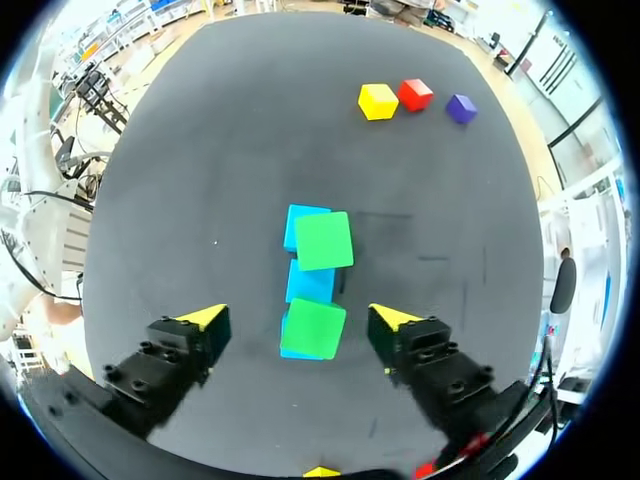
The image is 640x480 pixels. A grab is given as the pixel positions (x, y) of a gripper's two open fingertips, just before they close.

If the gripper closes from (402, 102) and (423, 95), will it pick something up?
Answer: Yes

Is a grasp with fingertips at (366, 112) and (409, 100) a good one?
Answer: No

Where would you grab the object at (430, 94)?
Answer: [[394, 103], [435, 101]]

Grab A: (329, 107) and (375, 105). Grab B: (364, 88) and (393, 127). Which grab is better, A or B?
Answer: B

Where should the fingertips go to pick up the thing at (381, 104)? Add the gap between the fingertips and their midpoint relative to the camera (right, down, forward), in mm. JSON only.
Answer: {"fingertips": [[340, 101], [405, 106]], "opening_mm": 80, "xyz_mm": [76, -144, 194]}

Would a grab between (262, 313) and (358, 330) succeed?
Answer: Yes

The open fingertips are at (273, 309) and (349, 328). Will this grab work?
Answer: Yes

